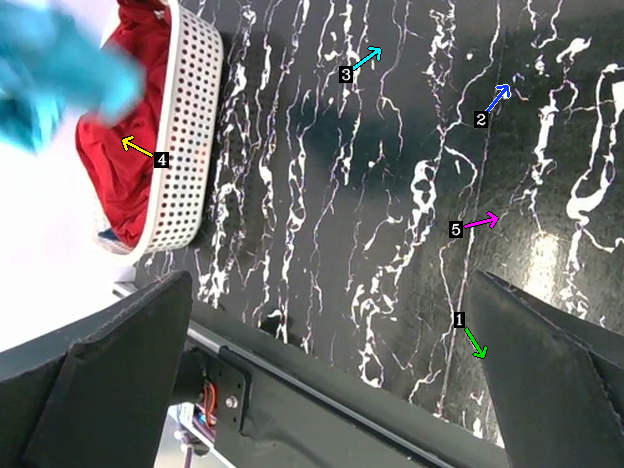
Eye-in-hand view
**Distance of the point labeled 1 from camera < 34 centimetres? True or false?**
true

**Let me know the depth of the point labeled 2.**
Looks like 35.6 centimetres.

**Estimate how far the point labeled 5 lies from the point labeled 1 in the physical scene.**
About 24.4 centimetres.

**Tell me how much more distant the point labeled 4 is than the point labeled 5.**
Looks like 26.7 centimetres.

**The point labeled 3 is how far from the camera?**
Roughly 44.9 centimetres.

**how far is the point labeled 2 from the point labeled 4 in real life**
Looks like 47.0 centimetres.

